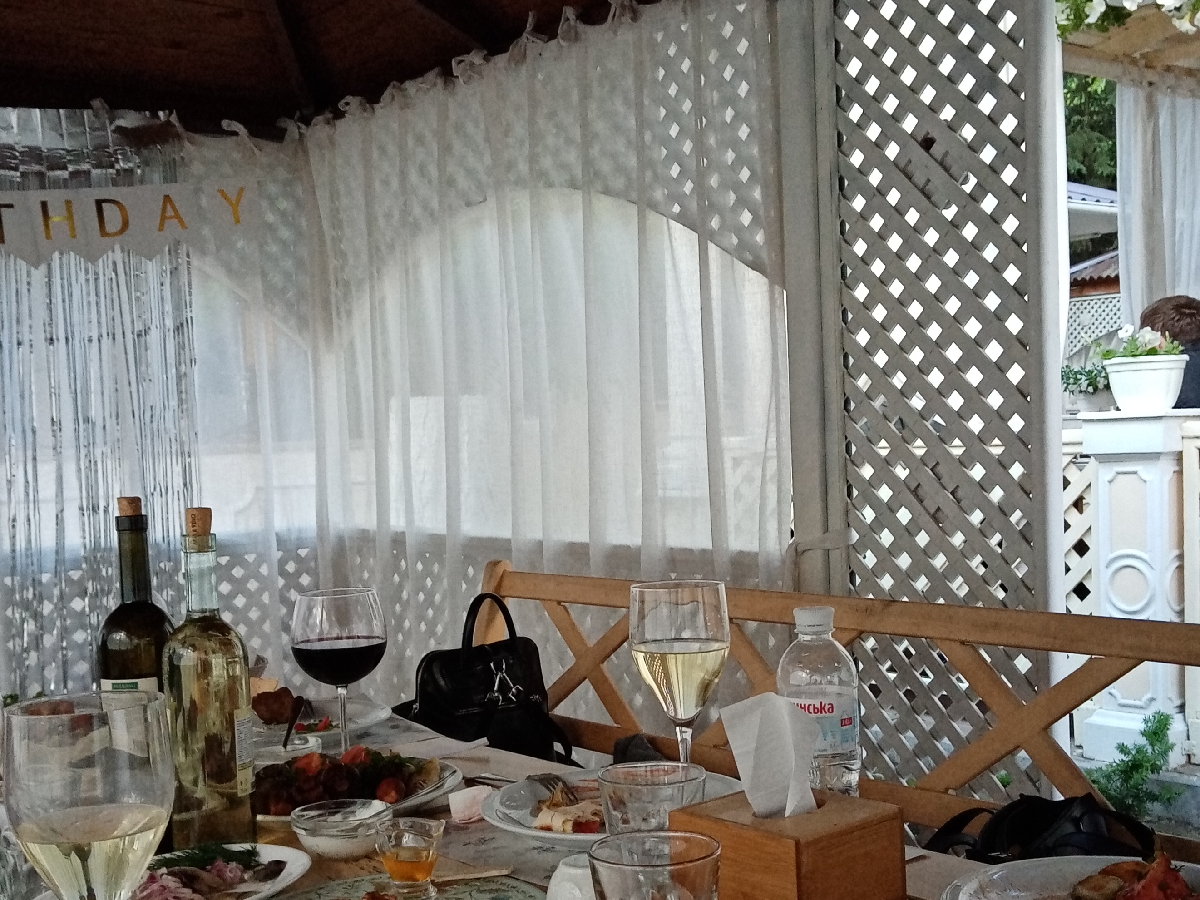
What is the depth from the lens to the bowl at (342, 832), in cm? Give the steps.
Opposite edges: (289, 816), (392, 816)
Actual size across the view ~ 9.0 cm
Apparent size = 392 - 289 = 103 px
Focal length ~ 1420 px
Depth = focal length * actual size / apparent size = 1420 * 9.0 / 103 = 124.1 cm
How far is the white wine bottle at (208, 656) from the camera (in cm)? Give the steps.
Opposite edges: (195, 506), (216, 842)
Actual size across the view ~ 31.9 cm
Apparent size = sqrt((216 - 195)**2 + (842 - 506)**2) = 337 px
Depth = focal length * actual size / apparent size = 1420 * 31.9 / 337 = 134.4 cm
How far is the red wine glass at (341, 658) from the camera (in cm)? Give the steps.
Opposite edges: (328, 590), (342, 753)
Actual size across the view ~ 17.7 cm
Apparent size = sqrt((342 - 328)**2 + (753 - 590)**2) = 164 px
Depth = focal length * actual size / apparent size = 1420 * 17.7 / 164 = 153.3 cm
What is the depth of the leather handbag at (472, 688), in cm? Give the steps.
Opposite edges: (393, 713), (550, 714)
Actual size across the view ~ 23.6 cm
Apparent size = sqrt((550 - 393)**2 + (714 - 713)**2) = 157 px
Depth = focal length * actual size / apparent size = 1420 * 23.6 / 157 = 213.5 cm
